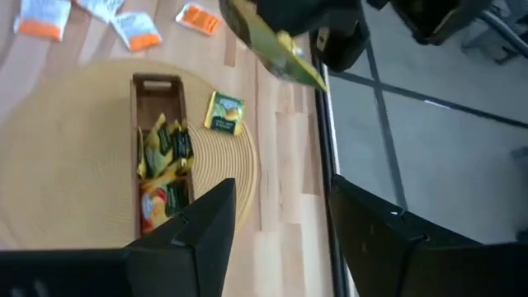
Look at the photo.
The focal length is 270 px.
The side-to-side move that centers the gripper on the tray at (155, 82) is 177 mm to the left.
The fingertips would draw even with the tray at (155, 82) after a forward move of 328 mm.
